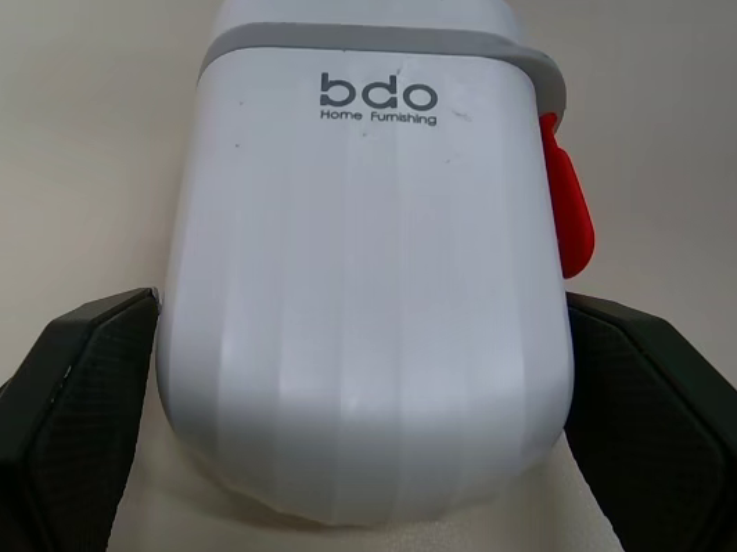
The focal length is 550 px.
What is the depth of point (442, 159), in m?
0.085
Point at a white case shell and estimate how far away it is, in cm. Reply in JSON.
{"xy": [366, 363], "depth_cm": 7.0}
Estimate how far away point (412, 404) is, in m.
0.068
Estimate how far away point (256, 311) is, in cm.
7.4
